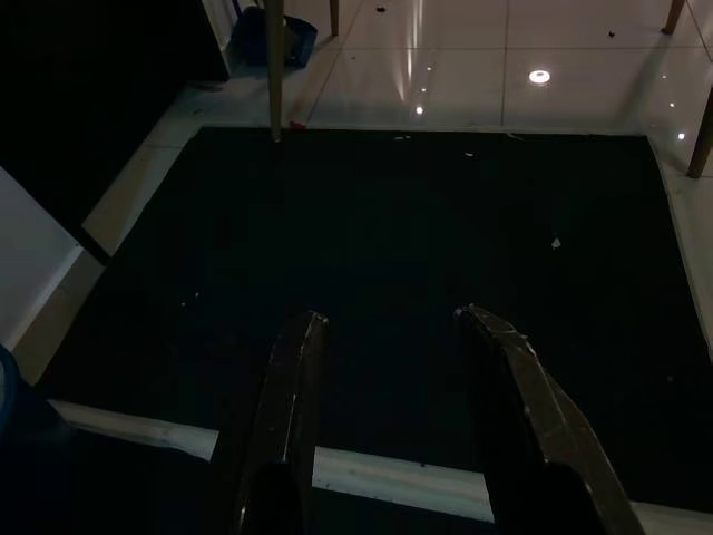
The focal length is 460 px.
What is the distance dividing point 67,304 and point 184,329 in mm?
277

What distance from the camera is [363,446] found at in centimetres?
80.3

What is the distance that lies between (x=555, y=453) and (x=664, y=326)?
0.970 meters

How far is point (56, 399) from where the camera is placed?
92.4 centimetres

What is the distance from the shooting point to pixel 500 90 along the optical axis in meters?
1.328

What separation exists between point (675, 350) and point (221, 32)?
151.3 centimetres

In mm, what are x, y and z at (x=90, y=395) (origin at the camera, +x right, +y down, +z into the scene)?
(-550, 263, 925)

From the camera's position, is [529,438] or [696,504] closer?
[529,438]

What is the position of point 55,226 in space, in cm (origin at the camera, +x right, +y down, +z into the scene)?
(-65.6, -8.2, 97.5)

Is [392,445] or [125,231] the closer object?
[392,445]

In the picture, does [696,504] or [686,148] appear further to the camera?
[686,148]

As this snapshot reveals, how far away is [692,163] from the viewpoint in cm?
105.8

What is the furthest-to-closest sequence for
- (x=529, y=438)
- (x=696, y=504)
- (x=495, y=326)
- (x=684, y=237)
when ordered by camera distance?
(x=684, y=237)
(x=696, y=504)
(x=495, y=326)
(x=529, y=438)

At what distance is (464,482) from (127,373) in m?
0.689

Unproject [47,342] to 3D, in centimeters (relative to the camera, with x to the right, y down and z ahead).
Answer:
(-67.0, 16.4, 97.1)

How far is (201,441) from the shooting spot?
33.36 inches

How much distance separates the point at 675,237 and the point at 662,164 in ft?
0.742

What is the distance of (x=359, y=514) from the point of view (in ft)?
2.449

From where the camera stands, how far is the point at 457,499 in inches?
29.12

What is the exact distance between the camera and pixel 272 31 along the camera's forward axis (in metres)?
1.077

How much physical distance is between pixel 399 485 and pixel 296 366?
2.514 feet

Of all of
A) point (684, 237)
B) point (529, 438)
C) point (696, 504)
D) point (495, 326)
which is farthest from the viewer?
point (684, 237)

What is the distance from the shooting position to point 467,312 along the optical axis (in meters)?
0.101
